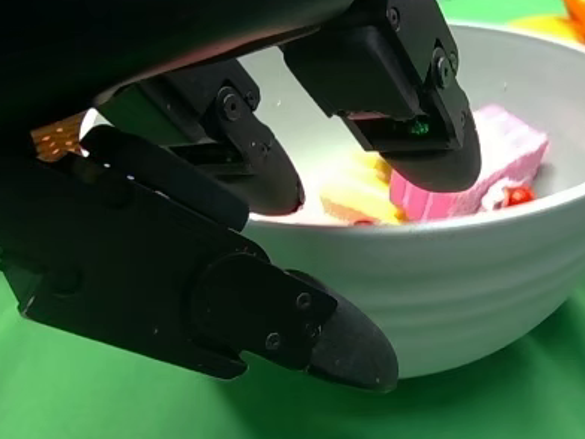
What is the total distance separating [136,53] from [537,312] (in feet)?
0.481

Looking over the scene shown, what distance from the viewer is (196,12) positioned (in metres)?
0.079

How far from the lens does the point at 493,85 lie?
31.1 centimetres

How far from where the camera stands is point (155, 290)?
0.343ft

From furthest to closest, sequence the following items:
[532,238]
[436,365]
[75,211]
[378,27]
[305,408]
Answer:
[305,408]
[436,365]
[532,238]
[378,27]
[75,211]

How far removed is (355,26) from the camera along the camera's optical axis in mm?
129

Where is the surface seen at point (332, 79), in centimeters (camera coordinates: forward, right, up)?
(14.3, 1.0, 3.4)

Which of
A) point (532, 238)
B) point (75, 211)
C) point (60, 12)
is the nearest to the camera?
point (60, 12)

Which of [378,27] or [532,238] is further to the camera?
[532,238]

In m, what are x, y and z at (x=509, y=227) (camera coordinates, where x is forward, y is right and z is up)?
(0.148, 0.056, -0.002)

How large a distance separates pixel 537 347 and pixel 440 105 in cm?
12.1

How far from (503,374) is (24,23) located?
19.7cm

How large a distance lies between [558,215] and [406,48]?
6.0 cm

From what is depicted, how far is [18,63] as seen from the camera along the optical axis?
6.7 cm

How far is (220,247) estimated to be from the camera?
111mm

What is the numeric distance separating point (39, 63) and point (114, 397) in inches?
7.18

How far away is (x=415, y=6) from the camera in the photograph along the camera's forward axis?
13.5 centimetres

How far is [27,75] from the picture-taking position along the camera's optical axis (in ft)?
0.226

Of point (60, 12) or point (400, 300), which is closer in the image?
point (60, 12)

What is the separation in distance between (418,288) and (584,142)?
14.8 centimetres

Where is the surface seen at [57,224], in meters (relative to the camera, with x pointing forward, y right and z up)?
(0.093, -0.035, -0.001)

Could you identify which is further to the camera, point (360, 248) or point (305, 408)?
point (305, 408)

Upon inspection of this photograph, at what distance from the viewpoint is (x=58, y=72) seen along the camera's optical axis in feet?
0.232
